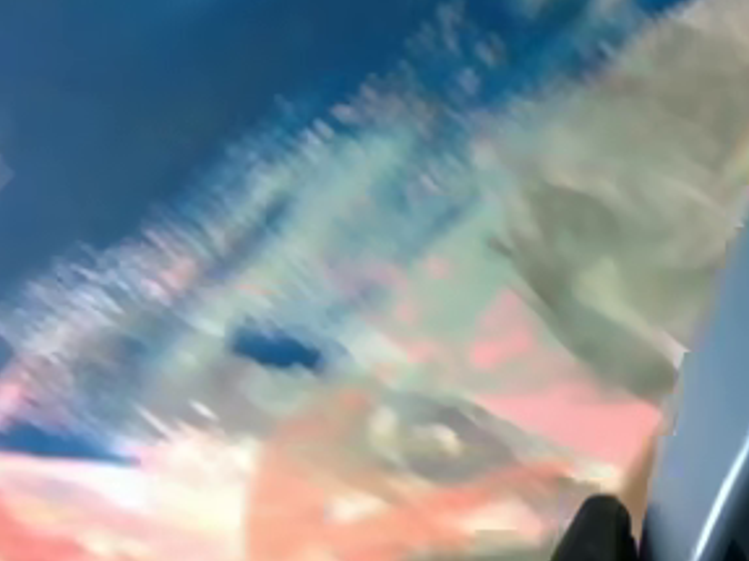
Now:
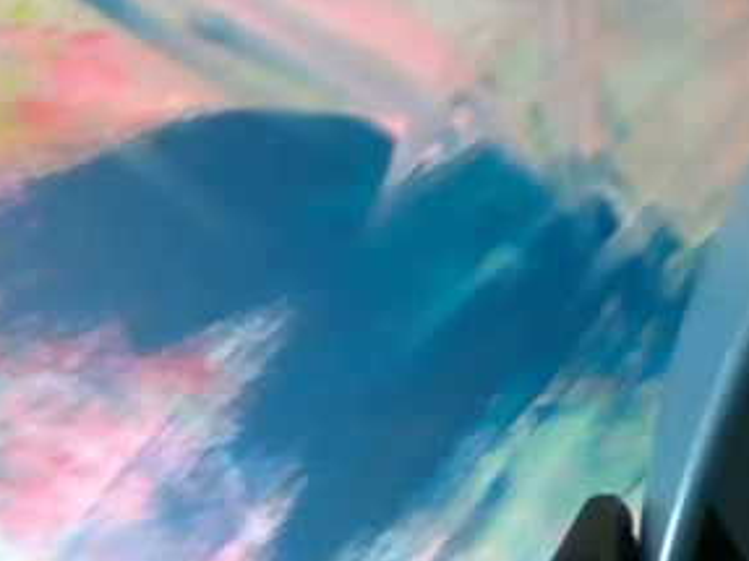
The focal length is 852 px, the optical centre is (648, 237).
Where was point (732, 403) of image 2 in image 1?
on the gripper
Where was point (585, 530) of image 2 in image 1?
on the gripper
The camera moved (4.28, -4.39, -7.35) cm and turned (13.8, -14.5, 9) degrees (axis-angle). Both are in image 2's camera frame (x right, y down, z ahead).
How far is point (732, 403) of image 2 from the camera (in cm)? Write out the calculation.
Match in image 1: it moves with the camera, so can't triangulate
Depth by eye ≈ 7.4 cm
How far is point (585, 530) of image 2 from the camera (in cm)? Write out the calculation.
Match in image 1: it moves with the camera, so can't triangulate
Depth by eye ≈ 8.2 cm
